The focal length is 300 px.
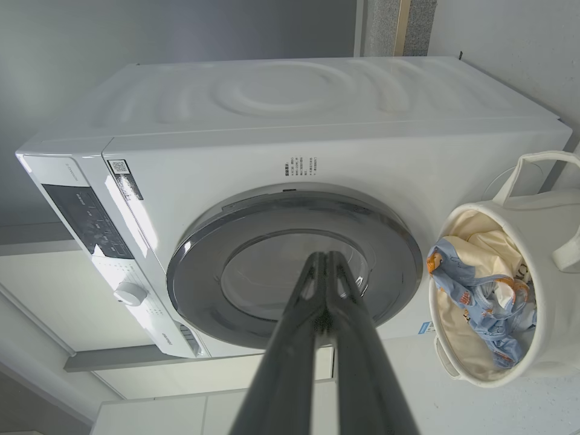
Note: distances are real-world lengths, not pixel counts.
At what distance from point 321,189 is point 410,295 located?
13.27 inches

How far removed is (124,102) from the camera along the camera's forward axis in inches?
22.30

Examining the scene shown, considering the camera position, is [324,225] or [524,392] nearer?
[324,225]

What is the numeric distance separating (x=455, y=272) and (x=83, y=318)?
213.2cm

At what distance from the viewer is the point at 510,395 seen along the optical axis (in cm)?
65.8

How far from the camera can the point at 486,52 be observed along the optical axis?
64.4 centimetres

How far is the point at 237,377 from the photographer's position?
98.55 inches

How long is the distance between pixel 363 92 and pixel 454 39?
1.544 ft

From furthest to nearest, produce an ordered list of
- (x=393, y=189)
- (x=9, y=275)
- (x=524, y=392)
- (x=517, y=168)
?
(x=9, y=275)
(x=524, y=392)
(x=393, y=189)
(x=517, y=168)

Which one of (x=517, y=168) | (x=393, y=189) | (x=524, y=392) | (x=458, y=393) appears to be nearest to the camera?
(x=517, y=168)

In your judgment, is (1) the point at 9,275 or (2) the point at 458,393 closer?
(2) the point at 458,393

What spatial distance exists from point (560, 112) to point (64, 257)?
1998 millimetres

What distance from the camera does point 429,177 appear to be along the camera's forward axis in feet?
1.507

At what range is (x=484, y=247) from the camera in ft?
1.436

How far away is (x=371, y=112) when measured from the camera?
481mm

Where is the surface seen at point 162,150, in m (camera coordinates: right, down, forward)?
(-0.172, -0.090, 0.423)

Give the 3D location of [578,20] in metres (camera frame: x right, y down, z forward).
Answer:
(0.471, -0.327, 0.412)

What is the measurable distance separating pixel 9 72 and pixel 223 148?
137.4 cm

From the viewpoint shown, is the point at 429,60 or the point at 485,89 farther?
the point at 429,60

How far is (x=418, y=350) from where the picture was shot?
1227 mm

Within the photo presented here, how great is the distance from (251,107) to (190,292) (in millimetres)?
354

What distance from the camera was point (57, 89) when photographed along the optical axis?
127.6 centimetres

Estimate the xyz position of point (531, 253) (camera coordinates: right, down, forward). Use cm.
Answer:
(27.8, 4.2, 30.8)
